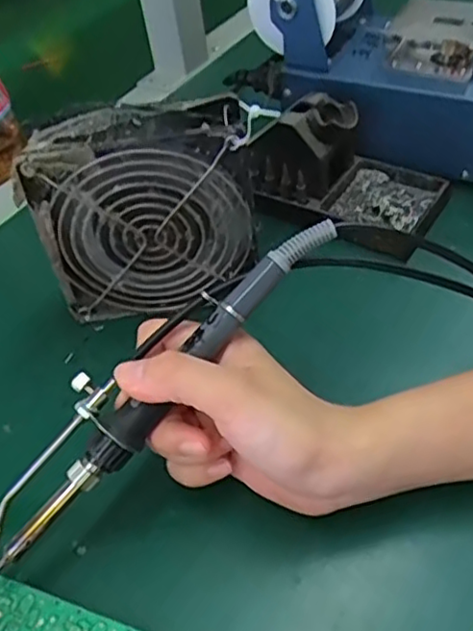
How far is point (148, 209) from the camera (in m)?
0.357
